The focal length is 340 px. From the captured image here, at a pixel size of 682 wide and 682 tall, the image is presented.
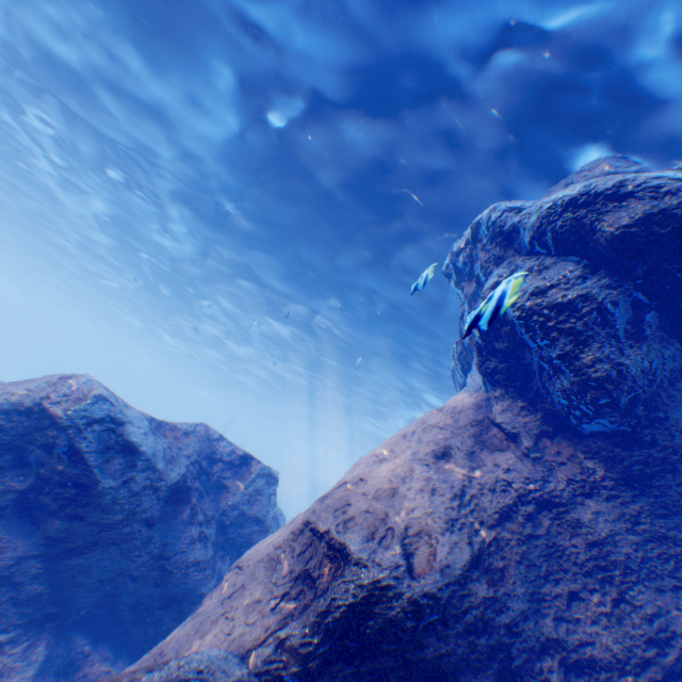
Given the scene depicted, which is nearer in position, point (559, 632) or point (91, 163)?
point (559, 632)

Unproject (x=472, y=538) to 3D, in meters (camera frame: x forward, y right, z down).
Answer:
(4.17, 1.61, 2.42)

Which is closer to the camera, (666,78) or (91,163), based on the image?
(666,78)

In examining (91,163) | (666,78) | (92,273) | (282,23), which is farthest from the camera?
(92,273)

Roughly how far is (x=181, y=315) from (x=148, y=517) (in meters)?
23.7

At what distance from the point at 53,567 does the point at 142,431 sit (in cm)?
234

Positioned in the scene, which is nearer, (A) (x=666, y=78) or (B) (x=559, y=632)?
(B) (x=559, y=632)

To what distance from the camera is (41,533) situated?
17.5ft

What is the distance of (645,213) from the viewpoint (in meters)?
3.80

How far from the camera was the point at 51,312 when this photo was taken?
58.8 m

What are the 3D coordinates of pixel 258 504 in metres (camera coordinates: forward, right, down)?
(7.55, -1.83, 3.62)

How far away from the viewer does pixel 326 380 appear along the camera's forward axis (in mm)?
25031

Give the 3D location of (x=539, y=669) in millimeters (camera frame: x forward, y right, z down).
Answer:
(3900, 2273, 3760)

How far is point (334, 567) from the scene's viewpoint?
13.1 feet

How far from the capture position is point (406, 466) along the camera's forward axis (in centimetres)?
505

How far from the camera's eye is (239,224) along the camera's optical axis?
43.4 feet

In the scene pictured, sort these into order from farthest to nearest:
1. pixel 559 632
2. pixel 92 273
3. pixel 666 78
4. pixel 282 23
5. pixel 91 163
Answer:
pixel 92 273, pixel 91 163, pixel 282 23, pixel 666 78, pixel 559 632

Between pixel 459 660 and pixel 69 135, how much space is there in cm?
1884

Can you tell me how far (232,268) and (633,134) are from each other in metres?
14.8

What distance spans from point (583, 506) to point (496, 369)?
216 centimetres

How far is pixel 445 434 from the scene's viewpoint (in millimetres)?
5590

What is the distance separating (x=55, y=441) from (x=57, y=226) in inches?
928

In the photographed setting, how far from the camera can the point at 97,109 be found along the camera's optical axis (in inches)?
442
